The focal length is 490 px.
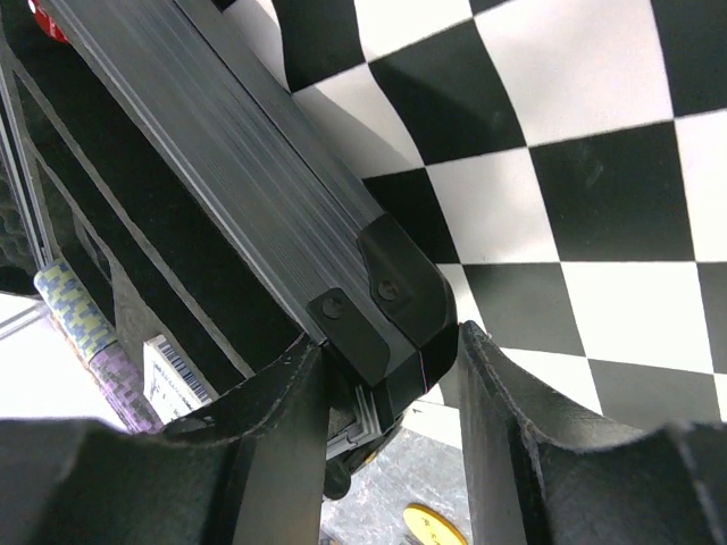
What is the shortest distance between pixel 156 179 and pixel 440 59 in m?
0.118

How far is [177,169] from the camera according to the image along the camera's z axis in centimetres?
14.3

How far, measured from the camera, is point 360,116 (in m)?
0.167

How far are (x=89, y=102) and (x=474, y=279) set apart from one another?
0.166 meters

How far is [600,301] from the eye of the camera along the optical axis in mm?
144

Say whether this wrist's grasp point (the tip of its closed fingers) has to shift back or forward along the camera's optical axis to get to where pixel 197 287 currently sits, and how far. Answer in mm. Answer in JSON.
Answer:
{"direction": "forward", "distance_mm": 30}

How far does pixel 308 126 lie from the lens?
157 millimetres

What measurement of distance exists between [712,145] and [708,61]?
0.018 meters

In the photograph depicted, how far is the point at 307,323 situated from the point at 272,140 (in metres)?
0.058

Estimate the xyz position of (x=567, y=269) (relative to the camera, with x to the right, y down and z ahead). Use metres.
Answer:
(0.062, -0.001, 0.146)

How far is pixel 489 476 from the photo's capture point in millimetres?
84

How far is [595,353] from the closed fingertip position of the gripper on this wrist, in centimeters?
6.7

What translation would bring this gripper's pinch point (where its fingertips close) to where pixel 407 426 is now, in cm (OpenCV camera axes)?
(1.4, 6.6, 11.5)

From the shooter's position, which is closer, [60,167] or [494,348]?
[494,348]

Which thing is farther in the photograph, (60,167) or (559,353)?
(60,167)

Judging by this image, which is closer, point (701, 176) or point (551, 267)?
point (701, 176)

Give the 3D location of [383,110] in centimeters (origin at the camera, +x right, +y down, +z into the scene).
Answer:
(0.7, -5.3, 15.9)

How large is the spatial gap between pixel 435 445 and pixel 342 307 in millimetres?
154

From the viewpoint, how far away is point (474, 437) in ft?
0.325

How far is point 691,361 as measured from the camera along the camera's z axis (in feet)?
0.441

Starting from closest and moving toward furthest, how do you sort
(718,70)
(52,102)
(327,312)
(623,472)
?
1. (623,472)
2. (718,70)
3. (327,312)
4. (52,102)

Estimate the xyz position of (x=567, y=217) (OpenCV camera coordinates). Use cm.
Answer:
(5.8, -1.6, 13.6)

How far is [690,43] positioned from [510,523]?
0.329ft

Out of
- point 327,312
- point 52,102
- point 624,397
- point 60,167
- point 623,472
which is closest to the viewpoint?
point 623,472

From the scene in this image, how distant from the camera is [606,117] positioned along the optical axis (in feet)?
0.378

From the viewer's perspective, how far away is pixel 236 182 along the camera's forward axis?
14.3cm

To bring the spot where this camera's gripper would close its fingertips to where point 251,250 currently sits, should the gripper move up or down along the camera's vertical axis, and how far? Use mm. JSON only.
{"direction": "up", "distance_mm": 23}
